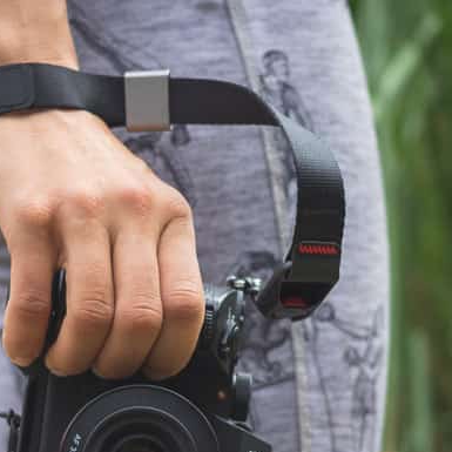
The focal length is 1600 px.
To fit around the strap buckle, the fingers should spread 17 mm.
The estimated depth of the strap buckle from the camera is 609 mm.
